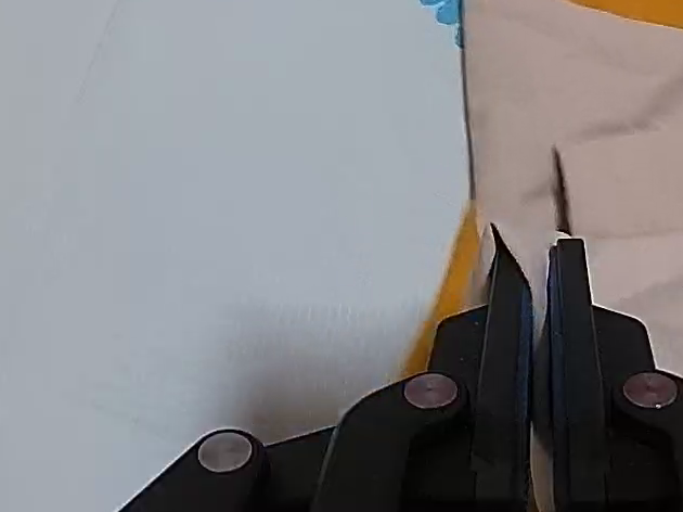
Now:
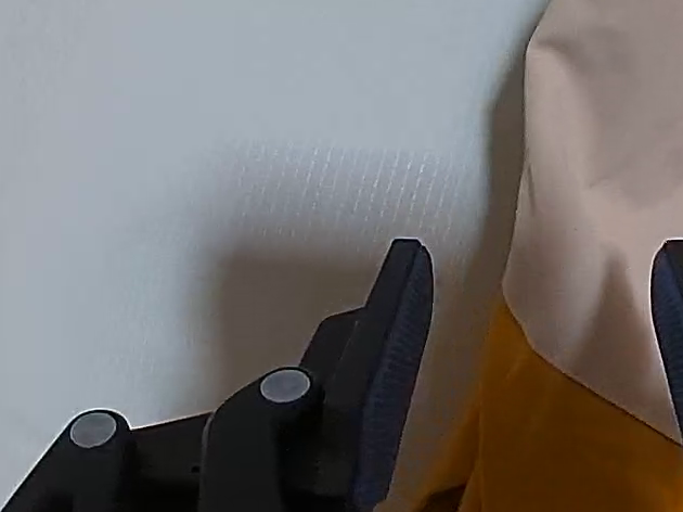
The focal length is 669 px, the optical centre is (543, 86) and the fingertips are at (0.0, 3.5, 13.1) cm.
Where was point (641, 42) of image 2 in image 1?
[535, 121]
